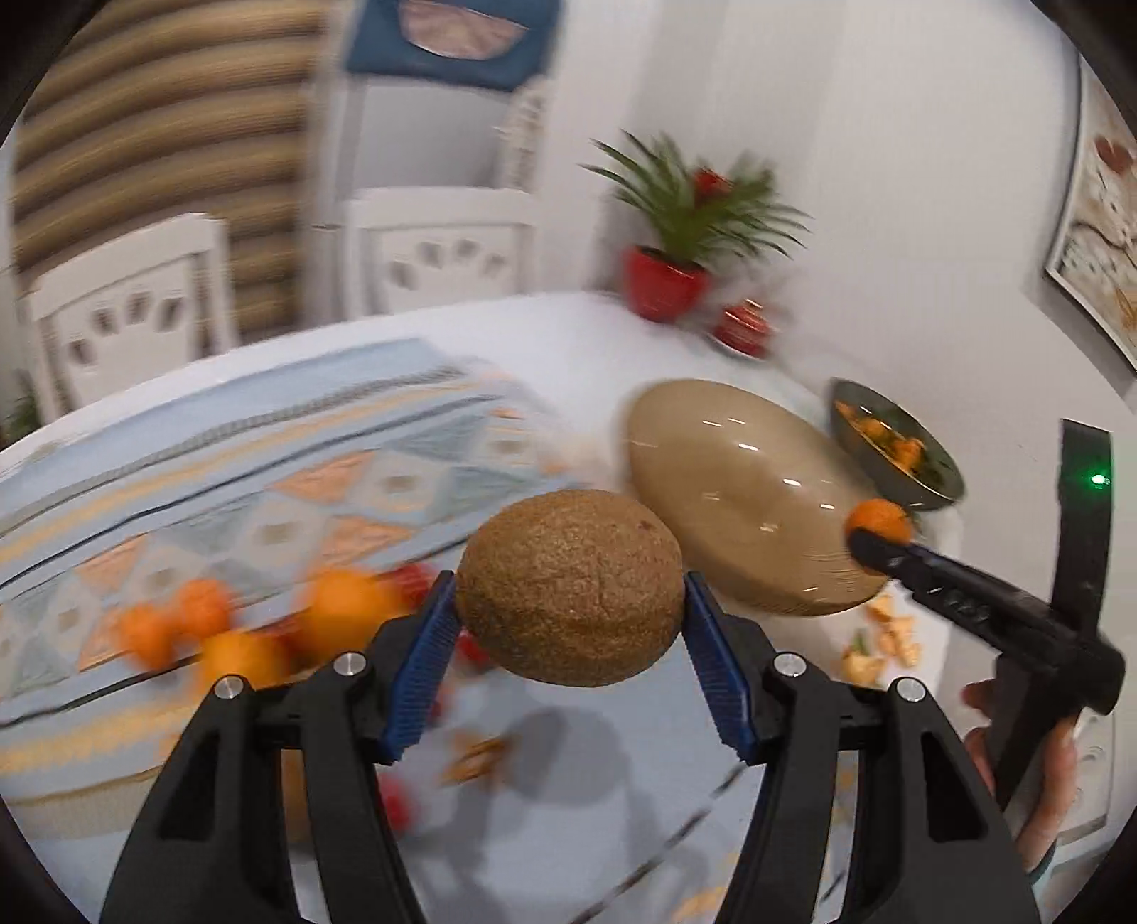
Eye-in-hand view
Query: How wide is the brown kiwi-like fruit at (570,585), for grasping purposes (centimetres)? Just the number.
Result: 5.6
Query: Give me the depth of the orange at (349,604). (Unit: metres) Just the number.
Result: 0.189
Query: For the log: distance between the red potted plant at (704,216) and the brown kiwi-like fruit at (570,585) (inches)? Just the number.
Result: 27.4
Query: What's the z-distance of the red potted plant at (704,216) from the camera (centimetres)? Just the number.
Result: 59.6
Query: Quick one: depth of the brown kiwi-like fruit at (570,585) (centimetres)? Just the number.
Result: 9.6
